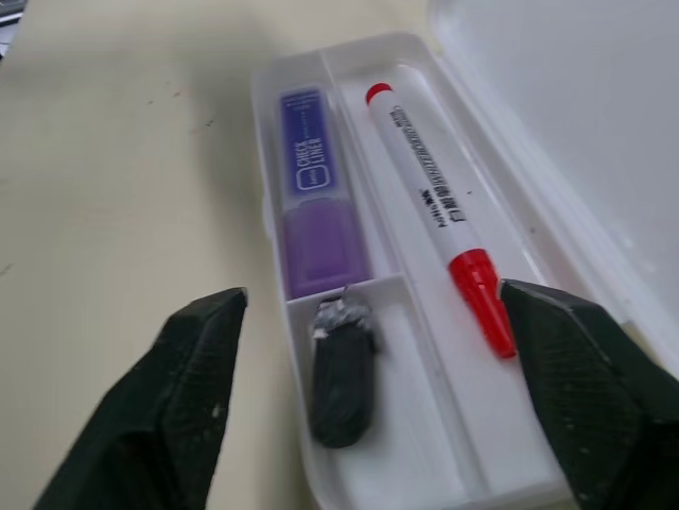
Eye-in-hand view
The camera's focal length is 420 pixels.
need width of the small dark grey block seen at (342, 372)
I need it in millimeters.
17 millimeters
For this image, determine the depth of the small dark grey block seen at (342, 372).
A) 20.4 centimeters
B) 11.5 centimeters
B) 11.5 centimeters
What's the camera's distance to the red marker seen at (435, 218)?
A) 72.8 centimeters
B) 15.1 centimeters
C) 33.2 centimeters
B) 15.1 centimeters
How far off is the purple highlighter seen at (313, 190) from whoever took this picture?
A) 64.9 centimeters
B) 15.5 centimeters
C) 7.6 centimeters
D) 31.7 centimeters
B) 15.5 centimeters
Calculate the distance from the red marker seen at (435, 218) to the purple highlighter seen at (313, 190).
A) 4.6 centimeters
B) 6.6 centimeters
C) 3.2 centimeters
A) 4.6 centimeters
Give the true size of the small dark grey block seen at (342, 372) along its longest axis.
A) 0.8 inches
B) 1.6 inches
B) 1.6 inches
